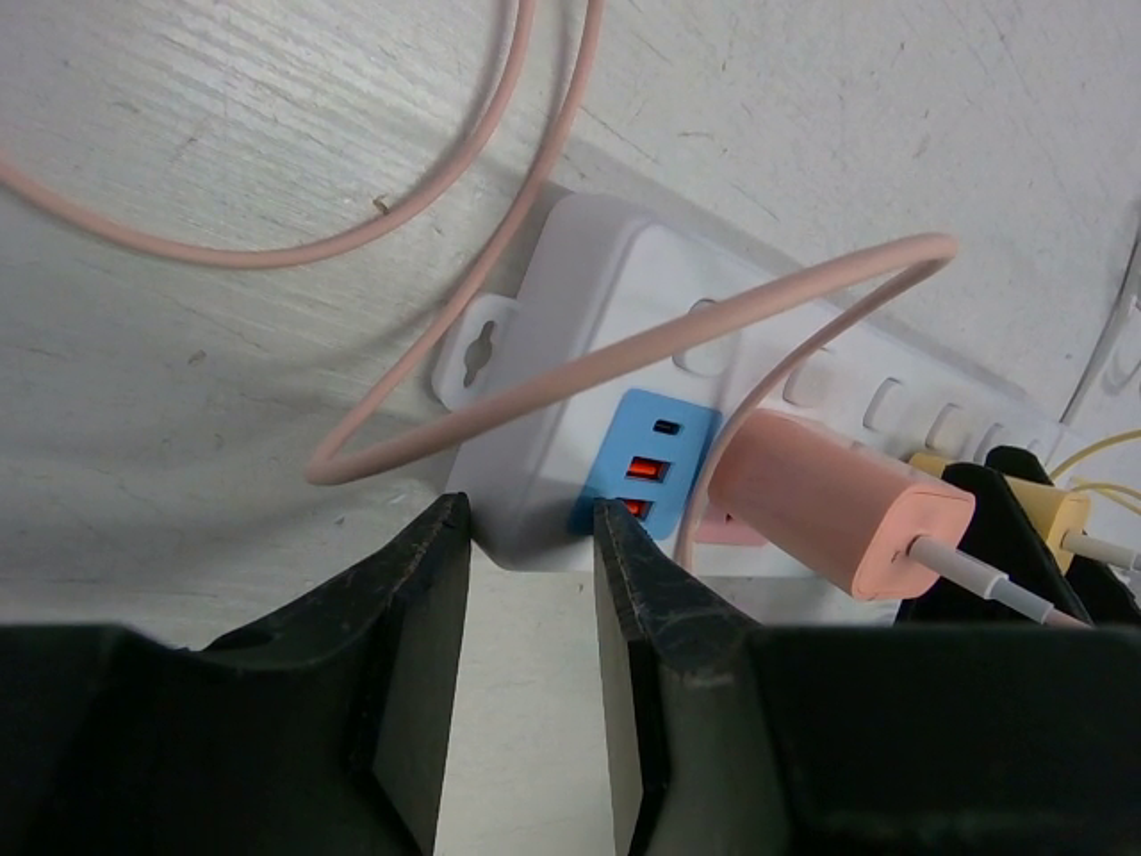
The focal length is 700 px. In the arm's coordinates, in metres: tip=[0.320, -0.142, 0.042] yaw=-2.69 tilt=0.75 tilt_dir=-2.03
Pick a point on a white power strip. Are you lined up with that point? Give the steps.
White power strip: pixel (612, 271)
Spot straight below the gripper: (532, 513)
Error right in the image ≈ 0.015 m
Error up in the image ≈ 0.050 m
Image right, in the arm's axes = (cos(yaw), sin(yaw)) = (cos(-2.69), sin(-2.69)) = (-0.900, -0.436)
Image up, in the arm's axes = (-sin(yaw), cos(yaw)) = (0.436, -0.900)
Move = error right × image right + error up × image up = 0.015 × (-0.900, -0.436) + 0.050 × (0.436, -0.900) = (0.008, -0.052) m
Goal = tip + move = (0.320, -0.142) + (0.008, -0.052) = (0.328, -0.194) m
Distance to move = √(0.008² + (-0.052)²) = 0.053 m
Lined up (within 0.02 m)? 0.053 ≥ 0.02, so no
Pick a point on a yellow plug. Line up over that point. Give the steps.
Yellow plug: pixel (1059, 512)
Spot straight below the gripper: (532, 513)
Error right in the image ≈ 0.155 m
Error up in the image ≈ -0.032 m
Image right, in the arm's axes = (cos(yaw), sin(yaw)) = (cos(-2.69), sin(-2.69)) = (-0.900, -0.436)
Image up, in the arm's axes = (-sin(yaw), cos(yaw)) = (0.436, -0.900)
Move = error right × image right + error up × image up = 0.155 × (-0.900, -0.436) + (-0.032) × (0.436, -0.900) = (-0.153, -0.039) m
Goal = tip + move = (0.320, -0.142) + (-0.153, -0.039) = (0.167, -0.181) m
Distance to move = √((-0.153)² + (-0.039)²) = 0.158 m
Already lined up (within 0.02 m)? 0.158 ≥ 0.02, so no
